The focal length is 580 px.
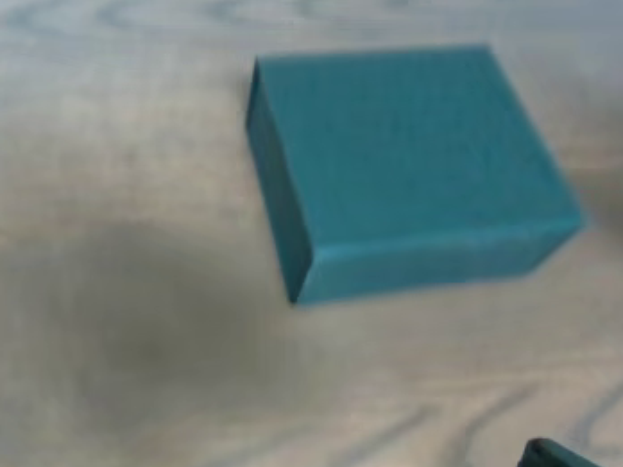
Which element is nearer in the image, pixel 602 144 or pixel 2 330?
pixel 2 330

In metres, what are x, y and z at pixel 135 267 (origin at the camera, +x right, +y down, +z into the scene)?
(-0.134, 0.026, 0.428)

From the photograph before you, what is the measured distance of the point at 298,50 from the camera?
58.6 centimetres

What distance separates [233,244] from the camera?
17.98 inches

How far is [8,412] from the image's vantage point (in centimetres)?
35.6

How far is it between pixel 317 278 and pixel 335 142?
98 millimetres

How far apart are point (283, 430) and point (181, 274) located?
0.137m

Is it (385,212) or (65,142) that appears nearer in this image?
(385,212)

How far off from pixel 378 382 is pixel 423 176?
0.150 meters

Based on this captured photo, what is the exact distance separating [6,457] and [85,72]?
0.338 meters

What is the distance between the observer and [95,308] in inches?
15.94

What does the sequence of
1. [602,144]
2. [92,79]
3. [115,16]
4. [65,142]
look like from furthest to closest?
[602,144]
[115,16]
[92,79]
[65,142]

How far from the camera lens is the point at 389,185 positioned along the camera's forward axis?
411 mm

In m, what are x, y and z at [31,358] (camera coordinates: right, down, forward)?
(-0.193, 0.086, 0.376)

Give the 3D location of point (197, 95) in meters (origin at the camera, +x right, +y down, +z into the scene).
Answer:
(-0.105, -0.126, 0.529)

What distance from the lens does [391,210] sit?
40.1 centimetres

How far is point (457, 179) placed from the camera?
425mm

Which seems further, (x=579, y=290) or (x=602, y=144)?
(x=602, y=144)

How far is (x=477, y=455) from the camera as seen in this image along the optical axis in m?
0.412

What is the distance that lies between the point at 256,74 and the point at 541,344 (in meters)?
0.303

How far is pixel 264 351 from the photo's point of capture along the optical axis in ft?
1.367

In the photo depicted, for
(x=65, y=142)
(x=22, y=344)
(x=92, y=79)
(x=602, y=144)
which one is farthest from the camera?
(x=602, y=144)

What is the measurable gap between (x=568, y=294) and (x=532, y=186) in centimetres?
11.7
